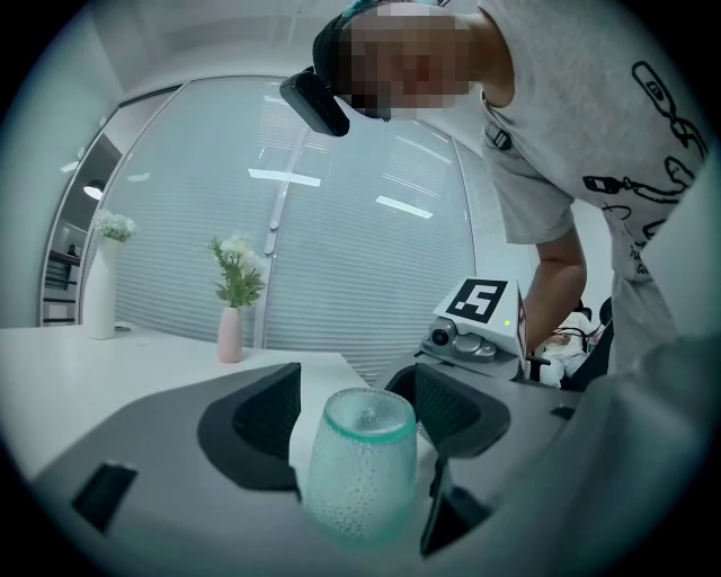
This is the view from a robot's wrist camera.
The camera is separated from point (385, 213) by 29.6 in.
Point (337, 356) is at a depth of 20.9 in.
The scene depth at point (415, 206) is 32.1 in.
In this photo, of point (364, 301) and point (231, 336), the one closer to the camera is point (231, 336).
Between point (486, 351) and point (318, 154), the one closer to the camera is point (486, 351).
